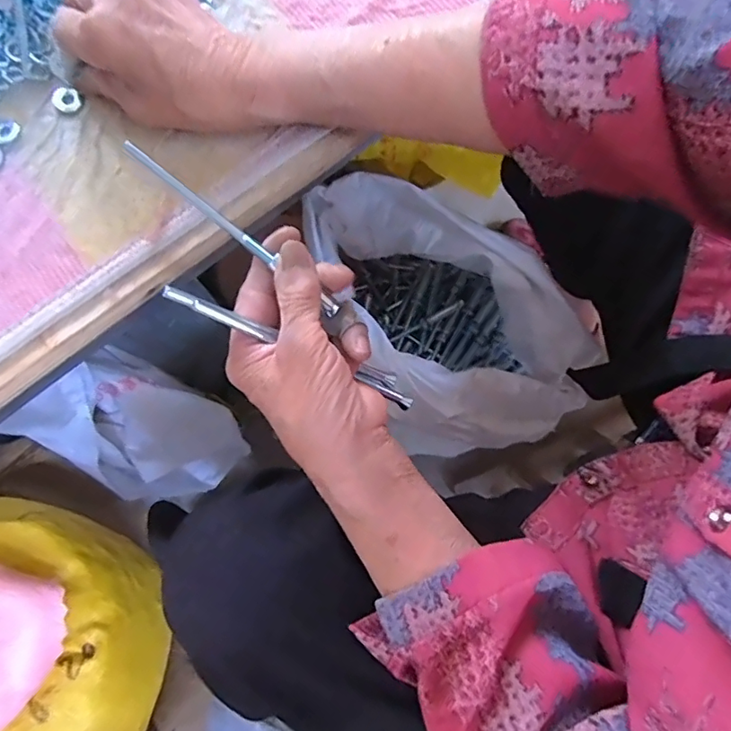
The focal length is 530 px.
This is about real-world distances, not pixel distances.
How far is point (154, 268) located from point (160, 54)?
11.7cm

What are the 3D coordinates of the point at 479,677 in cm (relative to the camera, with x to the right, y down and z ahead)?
(5.7, 15.6, 26.3)

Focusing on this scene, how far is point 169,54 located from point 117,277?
128mm

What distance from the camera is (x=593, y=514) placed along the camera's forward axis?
383 millimetres

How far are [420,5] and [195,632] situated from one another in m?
0.411

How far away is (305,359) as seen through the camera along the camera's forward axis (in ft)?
0.868

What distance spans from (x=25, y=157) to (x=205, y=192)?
0.122 meters

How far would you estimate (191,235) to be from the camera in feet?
1.052

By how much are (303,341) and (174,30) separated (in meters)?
0.188

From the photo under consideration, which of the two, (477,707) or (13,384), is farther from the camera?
(13,384)

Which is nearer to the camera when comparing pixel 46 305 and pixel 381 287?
pixel 46 305

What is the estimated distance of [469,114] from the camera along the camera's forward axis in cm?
27.9

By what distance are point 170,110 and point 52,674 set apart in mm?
378

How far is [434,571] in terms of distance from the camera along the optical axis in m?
0.272

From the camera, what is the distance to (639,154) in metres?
0.243

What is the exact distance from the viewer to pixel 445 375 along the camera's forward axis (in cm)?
47.2

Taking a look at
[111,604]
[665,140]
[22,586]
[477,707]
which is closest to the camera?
[665,140]

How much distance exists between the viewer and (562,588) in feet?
0.962

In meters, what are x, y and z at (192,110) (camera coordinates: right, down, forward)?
(-0.100, -0.147, 0.304)

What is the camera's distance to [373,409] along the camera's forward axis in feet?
0.944

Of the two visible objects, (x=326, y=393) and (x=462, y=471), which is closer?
(x=326, y=393)

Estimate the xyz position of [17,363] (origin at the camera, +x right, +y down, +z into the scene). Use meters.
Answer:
(-0.207, -0.001, 0.314)

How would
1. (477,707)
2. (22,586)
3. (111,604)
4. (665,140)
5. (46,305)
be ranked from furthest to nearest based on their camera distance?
(111,604)
(22,586)
(46,305)
(477,707)
(665,140)
